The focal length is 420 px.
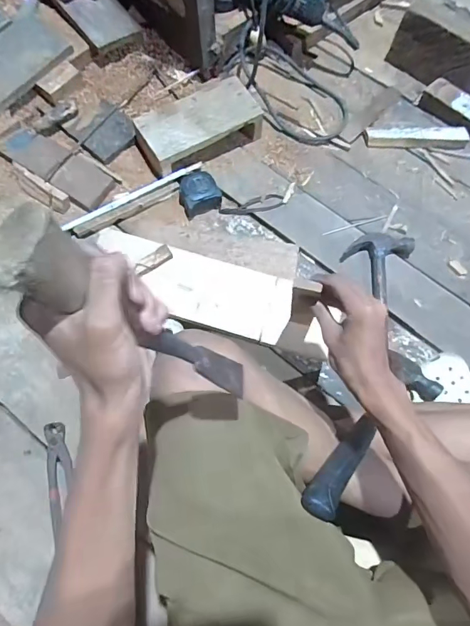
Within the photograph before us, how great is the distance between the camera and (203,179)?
2.469 ft

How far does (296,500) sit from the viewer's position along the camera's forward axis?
0.443 meters

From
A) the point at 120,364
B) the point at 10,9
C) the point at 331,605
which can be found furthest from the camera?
the point at 10,9

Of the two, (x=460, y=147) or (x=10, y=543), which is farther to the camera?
(x=460, y=147)

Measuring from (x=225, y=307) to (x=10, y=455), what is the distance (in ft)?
1.301

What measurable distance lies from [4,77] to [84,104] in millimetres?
143

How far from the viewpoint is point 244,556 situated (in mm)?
401

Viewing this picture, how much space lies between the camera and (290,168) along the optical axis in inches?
31.62

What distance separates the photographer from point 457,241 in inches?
30.13

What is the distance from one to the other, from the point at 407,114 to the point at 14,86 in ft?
2.477

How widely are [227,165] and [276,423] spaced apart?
51.9 centimetres

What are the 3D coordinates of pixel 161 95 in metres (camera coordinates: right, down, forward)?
(-0.149, -0.441, 0.847)

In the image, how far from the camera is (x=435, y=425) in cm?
53.2

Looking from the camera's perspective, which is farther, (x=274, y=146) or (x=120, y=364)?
(x=274, y=146)

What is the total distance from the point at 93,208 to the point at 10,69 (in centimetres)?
30.6

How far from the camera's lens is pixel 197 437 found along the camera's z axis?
44.9 cm

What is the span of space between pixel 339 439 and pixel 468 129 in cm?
69.1

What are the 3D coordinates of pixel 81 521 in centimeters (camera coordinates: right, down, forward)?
(-10.2, 14.0, 28.0)

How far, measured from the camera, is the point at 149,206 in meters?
0.759

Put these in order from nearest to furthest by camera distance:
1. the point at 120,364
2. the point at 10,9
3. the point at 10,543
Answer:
the point at 120,364 < the point at 10,543 < the point at 10,9

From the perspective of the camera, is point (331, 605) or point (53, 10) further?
point (53, 10)

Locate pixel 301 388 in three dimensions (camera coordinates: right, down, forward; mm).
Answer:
(109, 123, 684)

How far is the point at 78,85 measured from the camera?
2.572 ft
